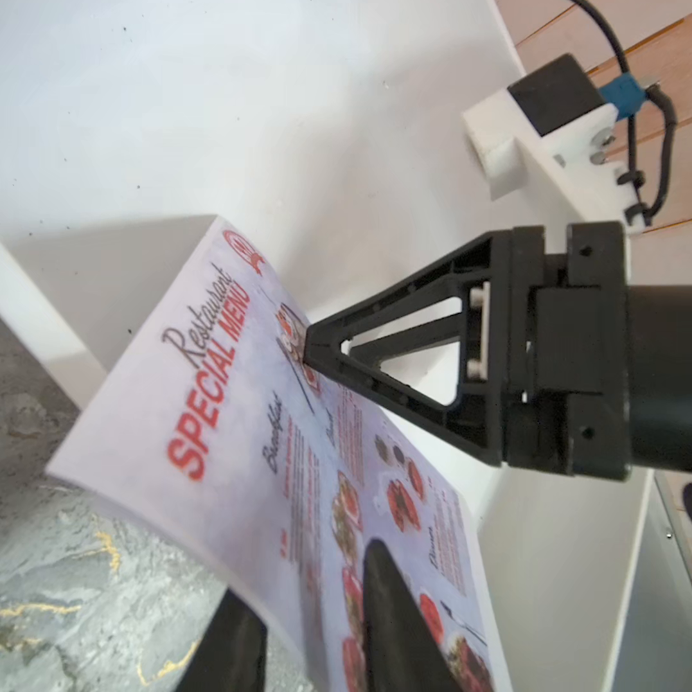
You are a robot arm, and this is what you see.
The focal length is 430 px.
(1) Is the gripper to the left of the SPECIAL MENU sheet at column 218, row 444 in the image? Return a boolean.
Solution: false
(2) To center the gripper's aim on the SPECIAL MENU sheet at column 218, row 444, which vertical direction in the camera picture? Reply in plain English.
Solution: Direction: up.
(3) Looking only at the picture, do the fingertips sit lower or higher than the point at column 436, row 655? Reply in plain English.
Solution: The fingertips are higher in the picture.
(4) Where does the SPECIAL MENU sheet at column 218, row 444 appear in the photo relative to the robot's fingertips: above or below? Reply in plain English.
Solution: In the photo, the SPECIAL MENU sheet at column 218, row 444 is above the robot's fingertips.
